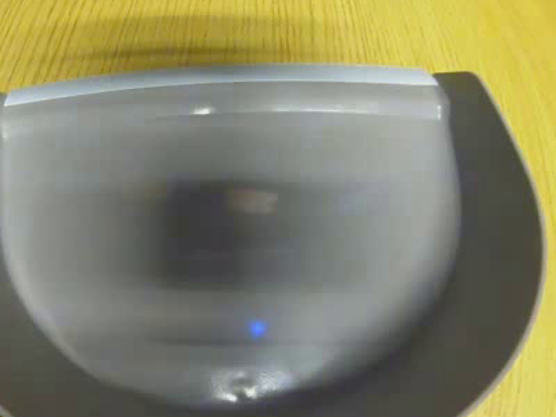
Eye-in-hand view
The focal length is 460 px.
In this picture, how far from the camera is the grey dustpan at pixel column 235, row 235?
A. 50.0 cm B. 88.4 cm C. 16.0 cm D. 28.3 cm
C
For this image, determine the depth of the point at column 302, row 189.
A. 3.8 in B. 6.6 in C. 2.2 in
B
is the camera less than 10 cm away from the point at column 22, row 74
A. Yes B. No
B
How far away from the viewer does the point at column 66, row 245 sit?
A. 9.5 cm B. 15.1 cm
B
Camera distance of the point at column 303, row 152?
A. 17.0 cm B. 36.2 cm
A
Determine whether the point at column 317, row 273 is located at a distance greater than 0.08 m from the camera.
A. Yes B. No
A
